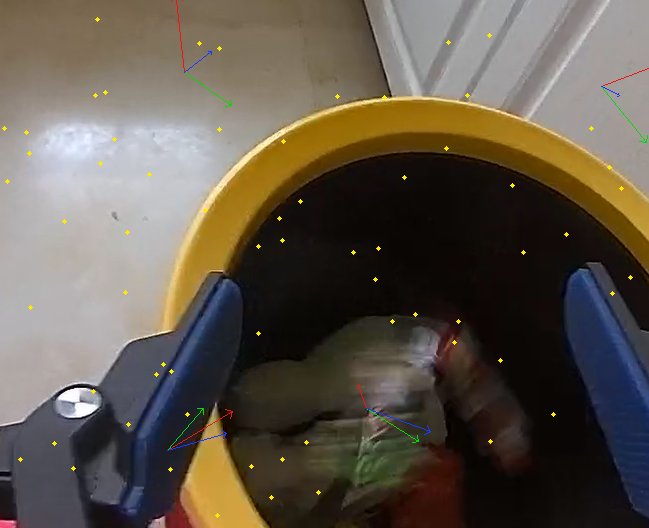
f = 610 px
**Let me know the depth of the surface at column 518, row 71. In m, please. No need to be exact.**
0.54

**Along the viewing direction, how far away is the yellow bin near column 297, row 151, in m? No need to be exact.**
0.26

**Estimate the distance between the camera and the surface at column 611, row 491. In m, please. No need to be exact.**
0.30

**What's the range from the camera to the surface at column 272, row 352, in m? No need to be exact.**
0.40

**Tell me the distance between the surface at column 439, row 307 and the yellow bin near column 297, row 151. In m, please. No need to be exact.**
0.19

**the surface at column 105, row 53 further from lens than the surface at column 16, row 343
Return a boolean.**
True

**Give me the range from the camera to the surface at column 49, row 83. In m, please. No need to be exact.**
0.87

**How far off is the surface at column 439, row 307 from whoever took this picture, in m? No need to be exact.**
0.41

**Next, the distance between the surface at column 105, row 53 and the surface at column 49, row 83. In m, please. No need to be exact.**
0.11

